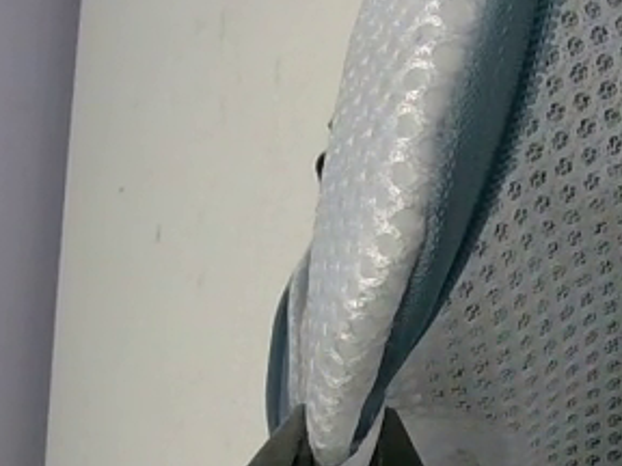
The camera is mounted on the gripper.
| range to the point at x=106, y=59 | 724 mm |
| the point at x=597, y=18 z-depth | 115 mm |
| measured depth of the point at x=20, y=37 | 826 mm |
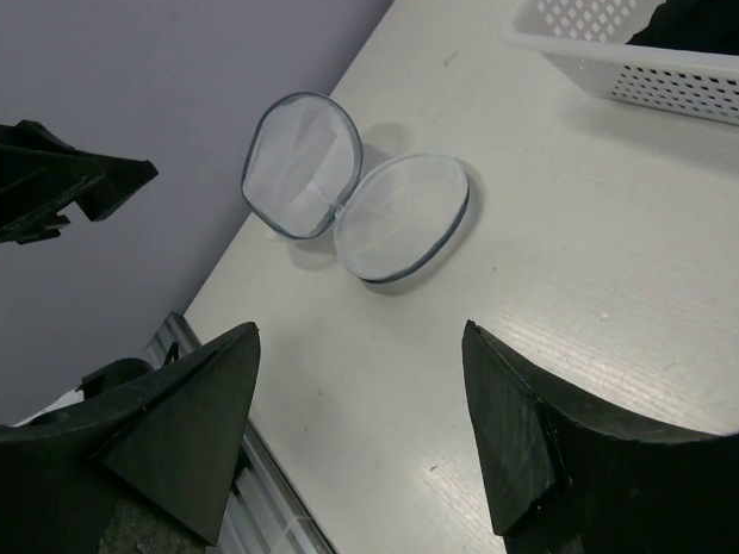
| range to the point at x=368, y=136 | 665 mm |
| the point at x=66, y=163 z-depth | 320 mm |
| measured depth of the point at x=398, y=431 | 410 mm |
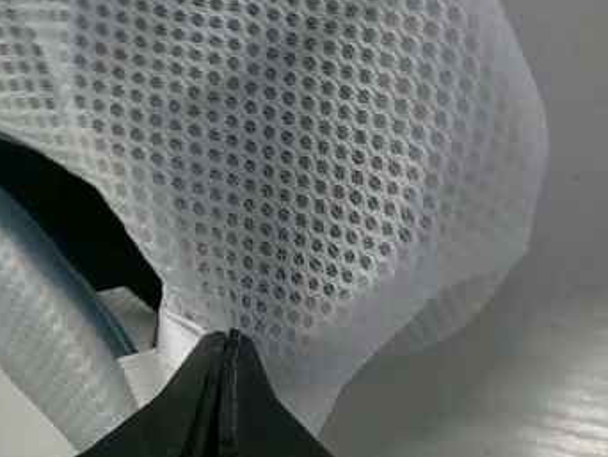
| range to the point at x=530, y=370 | 184 mm |
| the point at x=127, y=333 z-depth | 164 mm |
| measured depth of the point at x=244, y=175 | 149 mm |
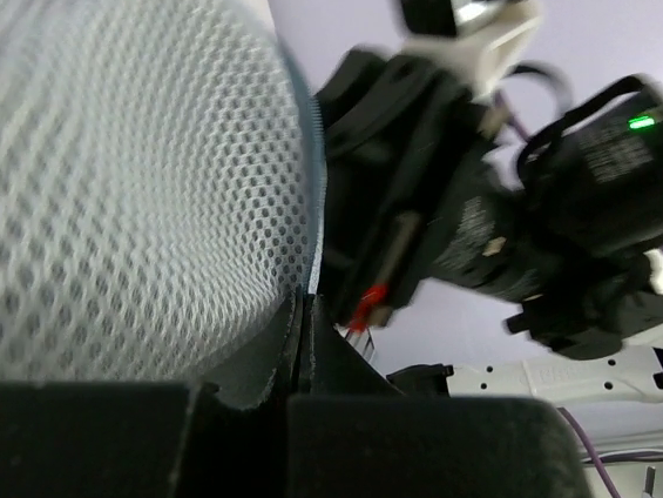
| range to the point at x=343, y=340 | 103 mm |
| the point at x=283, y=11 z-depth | 778 mm |
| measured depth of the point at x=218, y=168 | 148 mm |
